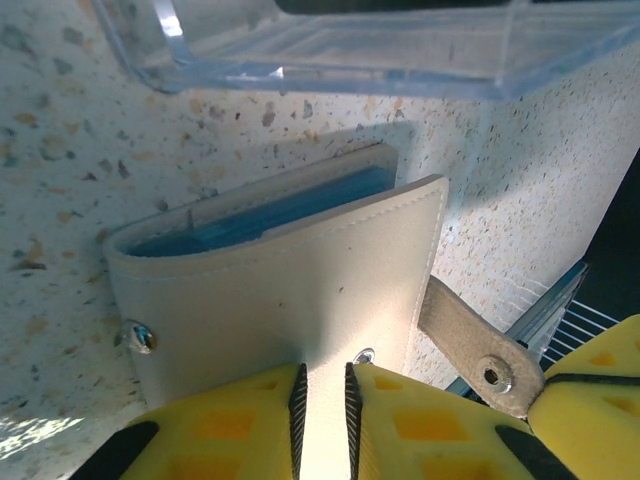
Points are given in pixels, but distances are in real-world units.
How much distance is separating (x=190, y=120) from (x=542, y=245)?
29.3 centimetres

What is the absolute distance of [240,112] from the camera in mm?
70

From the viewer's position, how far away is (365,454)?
6.4 cm

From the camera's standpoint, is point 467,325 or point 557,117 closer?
point 467,325

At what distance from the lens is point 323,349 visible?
0.095 meters

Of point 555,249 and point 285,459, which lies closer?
point 285,459

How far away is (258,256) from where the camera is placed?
0.068 m

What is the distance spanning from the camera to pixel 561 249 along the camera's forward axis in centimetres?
35.0

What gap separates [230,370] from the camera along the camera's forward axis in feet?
0.254

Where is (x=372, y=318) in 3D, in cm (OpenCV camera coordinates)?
(1.4, 2.1, 10.4)

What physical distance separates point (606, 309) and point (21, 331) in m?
0.652

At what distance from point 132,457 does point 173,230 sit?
0.117ft

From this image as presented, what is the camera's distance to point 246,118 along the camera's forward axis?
0.071 metres

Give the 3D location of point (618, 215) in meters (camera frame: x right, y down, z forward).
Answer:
(0.385, -0.031, 0.496)

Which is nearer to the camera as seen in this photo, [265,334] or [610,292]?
[265,334]

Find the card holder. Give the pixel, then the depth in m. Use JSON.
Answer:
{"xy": [281, 281], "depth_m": 0.074}

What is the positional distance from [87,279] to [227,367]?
3.0 cm

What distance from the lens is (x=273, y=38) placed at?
0.068 meters
